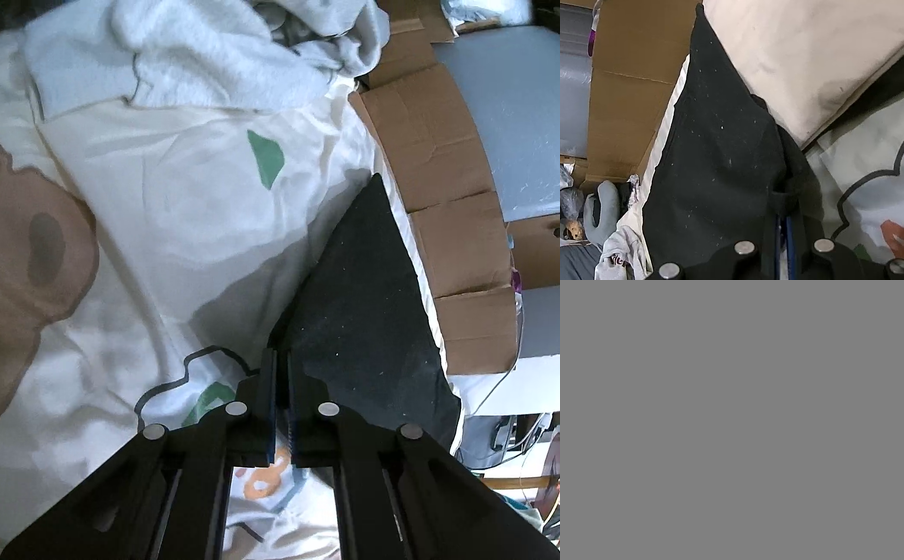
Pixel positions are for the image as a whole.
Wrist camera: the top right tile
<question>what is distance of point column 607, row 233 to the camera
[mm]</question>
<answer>Roughly 811 mm.</answer>
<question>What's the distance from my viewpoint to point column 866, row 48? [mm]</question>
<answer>Roughly 116 mm.</answer>
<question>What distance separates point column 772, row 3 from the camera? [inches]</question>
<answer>Roughly 7.0 in.</answer>
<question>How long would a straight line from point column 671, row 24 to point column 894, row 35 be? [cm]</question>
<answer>Roughly 39.2 cm.</answer>
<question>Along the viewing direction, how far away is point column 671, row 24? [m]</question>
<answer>Roughly 0.401 m.</answer>
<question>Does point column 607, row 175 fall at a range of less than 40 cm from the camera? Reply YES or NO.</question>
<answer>NO.</answer>
